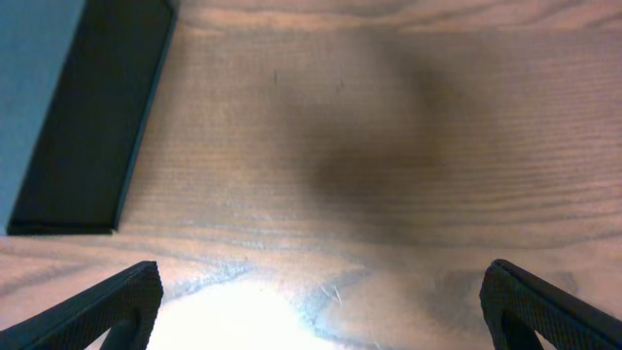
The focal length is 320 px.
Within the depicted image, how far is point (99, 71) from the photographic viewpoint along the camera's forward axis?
0.187 m

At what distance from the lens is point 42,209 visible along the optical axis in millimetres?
164

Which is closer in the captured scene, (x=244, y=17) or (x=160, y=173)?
(x=160, y=173)

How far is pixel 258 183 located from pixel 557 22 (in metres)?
0.259

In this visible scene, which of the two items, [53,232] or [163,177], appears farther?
[163,177]

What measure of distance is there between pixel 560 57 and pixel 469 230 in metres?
0.151

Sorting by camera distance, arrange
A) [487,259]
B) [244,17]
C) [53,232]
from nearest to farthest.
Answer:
[53,232] → [487,259] → [244,17]

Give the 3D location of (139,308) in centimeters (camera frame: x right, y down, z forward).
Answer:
(-4.7, 3.7, 8.6)

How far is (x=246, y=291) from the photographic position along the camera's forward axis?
0.213 meters

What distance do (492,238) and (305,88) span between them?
169 mm

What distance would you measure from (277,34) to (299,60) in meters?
0.029

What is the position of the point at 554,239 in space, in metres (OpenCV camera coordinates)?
(0.166, 0.044, 0.210)

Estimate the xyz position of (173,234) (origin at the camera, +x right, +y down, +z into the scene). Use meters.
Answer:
(-0.095, 0.043, 0.222)

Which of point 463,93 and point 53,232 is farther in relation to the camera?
point 463,93

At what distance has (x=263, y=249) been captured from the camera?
0.715 feet

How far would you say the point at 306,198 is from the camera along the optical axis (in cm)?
22.3

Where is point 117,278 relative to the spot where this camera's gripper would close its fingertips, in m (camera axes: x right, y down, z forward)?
(-0.049, -0.008, -0.015)

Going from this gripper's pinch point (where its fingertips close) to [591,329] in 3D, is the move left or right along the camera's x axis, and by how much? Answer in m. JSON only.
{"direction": "right", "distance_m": 0.051}

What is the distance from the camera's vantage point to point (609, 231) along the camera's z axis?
210 millimetres

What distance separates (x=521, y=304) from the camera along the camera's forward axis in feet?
0.226

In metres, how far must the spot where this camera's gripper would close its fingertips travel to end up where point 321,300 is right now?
0.126

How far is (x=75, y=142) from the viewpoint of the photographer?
178 mm

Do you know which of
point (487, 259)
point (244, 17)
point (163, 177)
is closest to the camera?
point (487, 259)

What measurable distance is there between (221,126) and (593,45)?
28.7cm

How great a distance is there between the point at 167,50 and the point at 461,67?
229mm

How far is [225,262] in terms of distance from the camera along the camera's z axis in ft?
0.713

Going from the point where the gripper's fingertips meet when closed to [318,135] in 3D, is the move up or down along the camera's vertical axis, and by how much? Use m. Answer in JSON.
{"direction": "up", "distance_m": 0.063}
